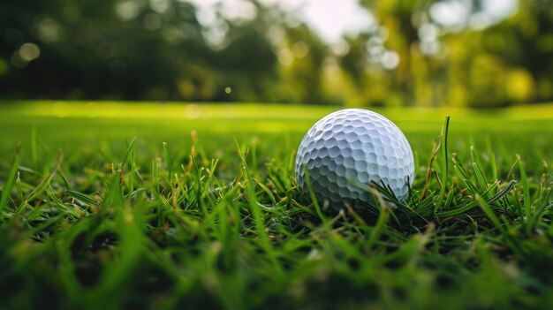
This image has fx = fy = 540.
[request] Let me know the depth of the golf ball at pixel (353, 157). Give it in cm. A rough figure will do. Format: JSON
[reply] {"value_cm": 19}
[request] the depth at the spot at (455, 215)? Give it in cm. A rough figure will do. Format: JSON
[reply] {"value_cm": 18}
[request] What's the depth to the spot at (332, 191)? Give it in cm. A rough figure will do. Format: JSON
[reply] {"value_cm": 19}
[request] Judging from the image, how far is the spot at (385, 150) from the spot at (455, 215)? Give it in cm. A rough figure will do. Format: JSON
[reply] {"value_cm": 3}
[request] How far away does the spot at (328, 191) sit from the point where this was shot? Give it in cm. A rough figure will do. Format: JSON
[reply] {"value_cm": 19}
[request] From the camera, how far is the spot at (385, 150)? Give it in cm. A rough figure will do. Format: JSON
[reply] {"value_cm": 20}
